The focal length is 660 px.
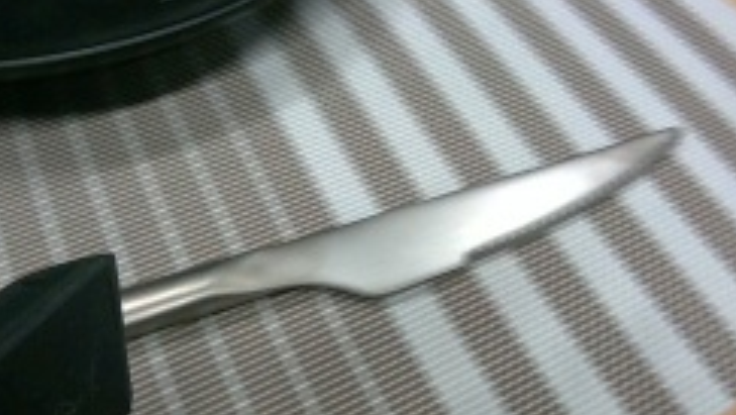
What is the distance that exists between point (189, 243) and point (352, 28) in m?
0.086

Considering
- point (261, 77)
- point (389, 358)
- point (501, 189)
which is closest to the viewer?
point (389, 358)

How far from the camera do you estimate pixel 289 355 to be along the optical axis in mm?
141

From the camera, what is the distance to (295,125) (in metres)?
0.180

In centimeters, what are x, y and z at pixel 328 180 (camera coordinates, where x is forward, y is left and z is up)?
(16.9, 1.0, 0.7)

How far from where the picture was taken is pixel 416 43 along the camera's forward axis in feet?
0.656

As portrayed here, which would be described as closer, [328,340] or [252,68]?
[328,340]

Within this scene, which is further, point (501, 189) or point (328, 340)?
point (501, 189)

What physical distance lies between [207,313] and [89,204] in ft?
0.147

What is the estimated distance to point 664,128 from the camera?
180 millimetres

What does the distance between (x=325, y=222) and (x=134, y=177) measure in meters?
0.050

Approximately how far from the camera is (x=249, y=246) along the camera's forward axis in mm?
157

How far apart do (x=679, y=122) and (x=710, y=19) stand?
0.049 meters

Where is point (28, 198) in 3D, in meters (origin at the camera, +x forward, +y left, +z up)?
(0.163, 0.084, 0.002)

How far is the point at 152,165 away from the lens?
0.170m

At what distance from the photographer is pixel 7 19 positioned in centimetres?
18.6

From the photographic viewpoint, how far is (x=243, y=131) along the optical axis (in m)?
0.178
